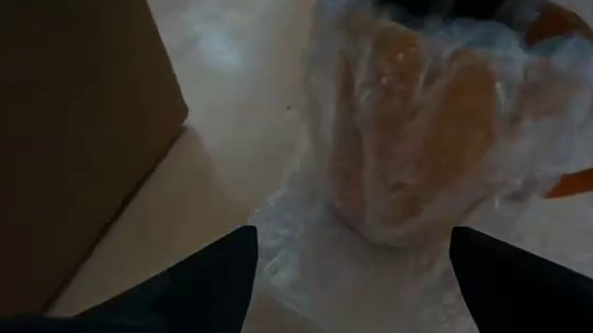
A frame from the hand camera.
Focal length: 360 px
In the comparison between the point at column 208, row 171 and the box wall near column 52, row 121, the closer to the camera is the box wall near column 52, row 121.
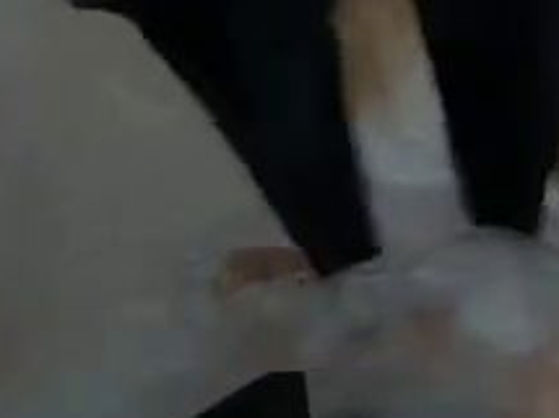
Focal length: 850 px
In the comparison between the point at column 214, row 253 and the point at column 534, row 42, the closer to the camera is the point at column 534, row 42.
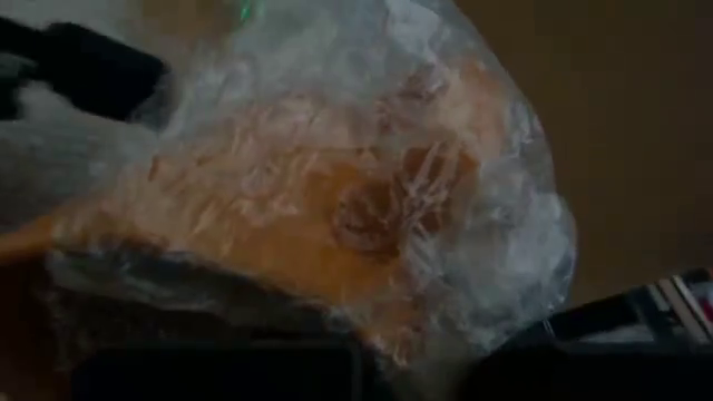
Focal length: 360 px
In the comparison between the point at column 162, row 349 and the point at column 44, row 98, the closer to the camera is the point at column 162, row 349.
